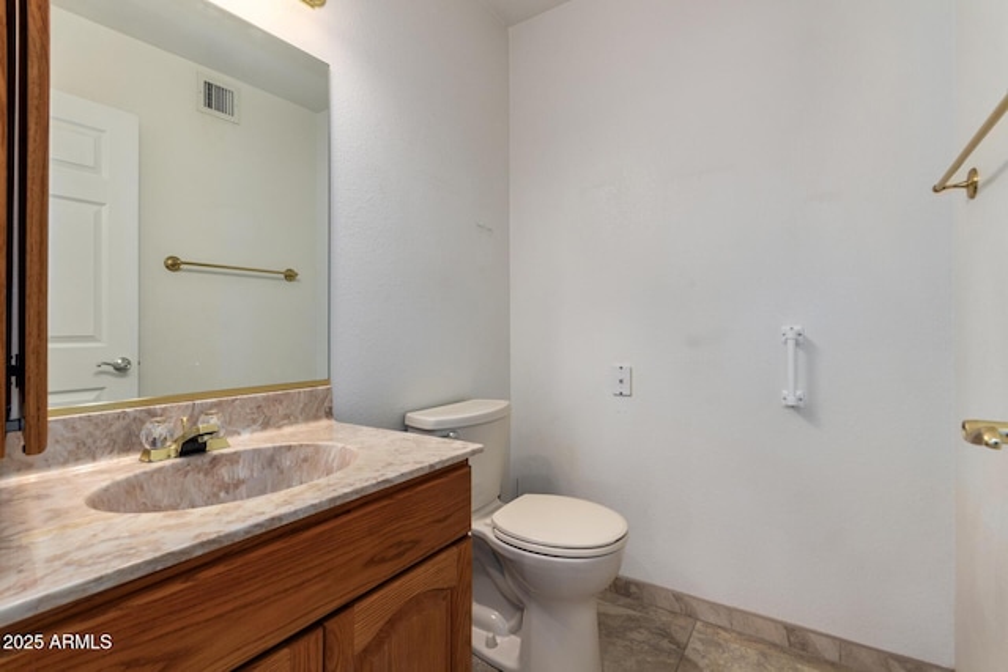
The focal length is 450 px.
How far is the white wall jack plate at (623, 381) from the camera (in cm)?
181.1
